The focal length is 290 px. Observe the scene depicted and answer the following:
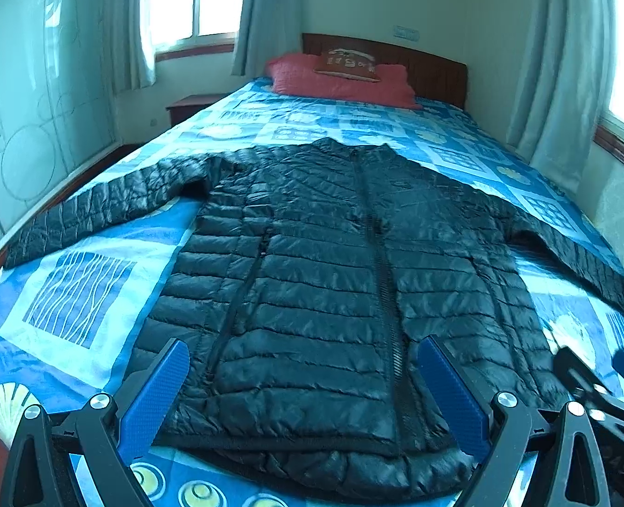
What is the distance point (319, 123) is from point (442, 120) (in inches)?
31.28

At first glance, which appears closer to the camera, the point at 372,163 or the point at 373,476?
the point at 373,476

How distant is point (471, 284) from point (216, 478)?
0.357 meters

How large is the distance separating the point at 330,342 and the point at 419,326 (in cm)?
10.1

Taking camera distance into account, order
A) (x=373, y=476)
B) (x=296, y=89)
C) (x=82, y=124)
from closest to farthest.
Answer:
1. (x=373, y=476)
2. (x=296, y=89)
3. (x=82, y=124)

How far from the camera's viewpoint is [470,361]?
23.9 cm

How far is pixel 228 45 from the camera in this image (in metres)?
1.526

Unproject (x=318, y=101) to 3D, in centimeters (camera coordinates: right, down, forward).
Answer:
(3.2, -71.4, 120.3)

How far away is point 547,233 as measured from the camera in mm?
473

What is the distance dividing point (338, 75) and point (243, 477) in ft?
5.313

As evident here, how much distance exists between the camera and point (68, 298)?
26.5cm

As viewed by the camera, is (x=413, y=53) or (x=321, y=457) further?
(x=413, y=53)

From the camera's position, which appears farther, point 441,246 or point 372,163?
point 372,163

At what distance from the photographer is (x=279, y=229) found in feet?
1.214

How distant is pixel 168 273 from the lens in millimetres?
323

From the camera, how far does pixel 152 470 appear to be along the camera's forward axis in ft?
0.487

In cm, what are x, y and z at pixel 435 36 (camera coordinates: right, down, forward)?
(84.3, -147.2, 136.7)

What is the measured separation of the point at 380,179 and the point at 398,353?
15.14 inches

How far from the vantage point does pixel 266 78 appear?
5.078ft

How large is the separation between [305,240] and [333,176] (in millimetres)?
222

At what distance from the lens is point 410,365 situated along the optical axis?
0.243m

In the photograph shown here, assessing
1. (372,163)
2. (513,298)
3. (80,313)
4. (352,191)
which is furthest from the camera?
(372,163)

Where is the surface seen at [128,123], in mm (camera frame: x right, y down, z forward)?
(-1546, -1116, 1857)
